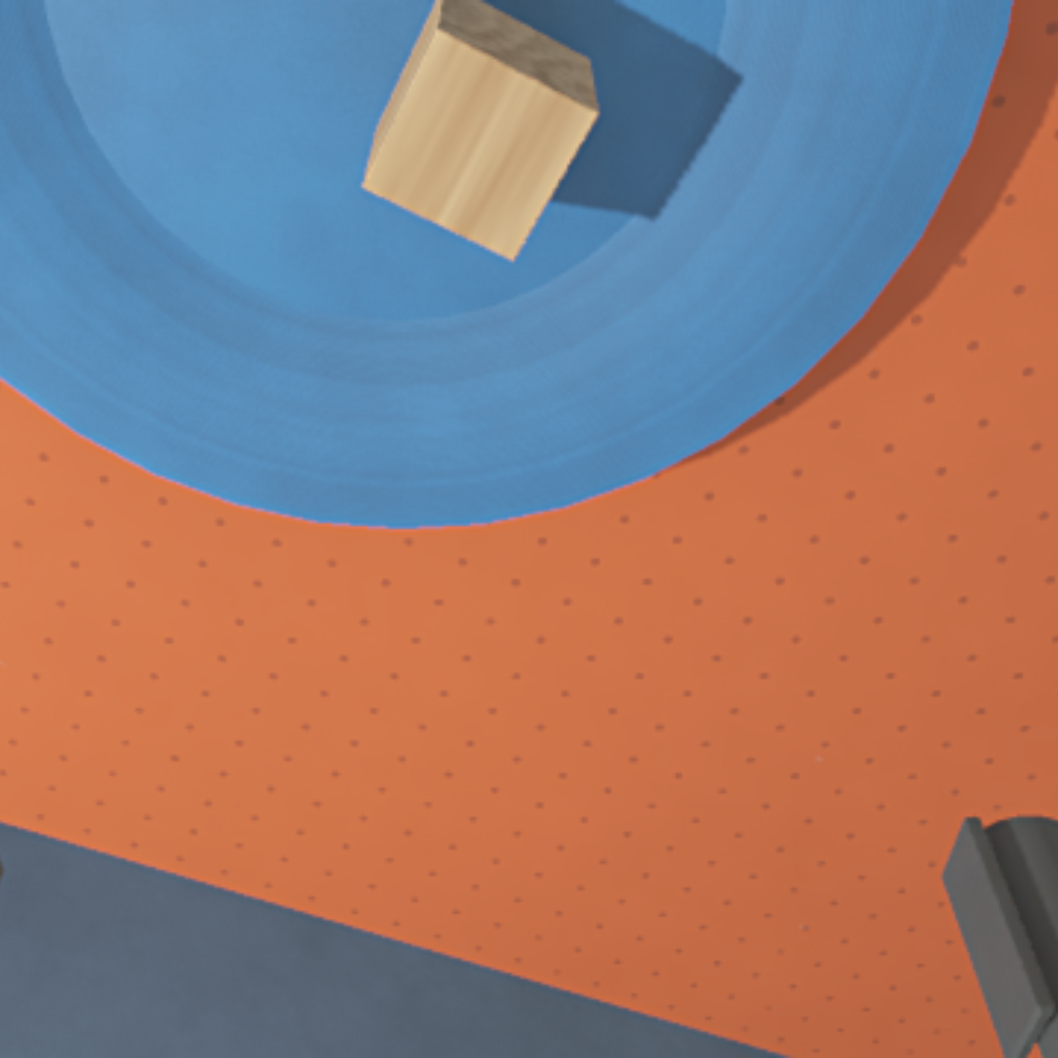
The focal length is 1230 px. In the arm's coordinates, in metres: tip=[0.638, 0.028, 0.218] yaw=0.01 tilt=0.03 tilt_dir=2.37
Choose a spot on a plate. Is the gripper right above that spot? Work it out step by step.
Plate: at (342, 318)
Where the gripper would land: (487, 223)
Gap right in the image: about -0.036 m
Gap up in the image: about -0.041 m
Image right, in the arm's axes = (cos(yaw), sin(yaw)) = (cos(0.01), sin(0.01)) = (1.000, 0.010)
Image up, in the arm's axes = (-sin(yaw), cos(yaw)) = (-0.010, 1.000)
Move = gap right * image right + gap up * image up = -0.036 * (1.000, 0.010) + (-0.041) * (-0.010, 1.000) = (-0.036, -0.041) m
Goal = tip + move = (0.638, 0.028) + (-0.036, -0.041) = (0.602, -0.013) m
Length of the move = sqrt((-0.036)^2 + (-0.041)^2) = 0.055 m
Lined up (within 0.02 m)? 0.055 >= 0.02, so no
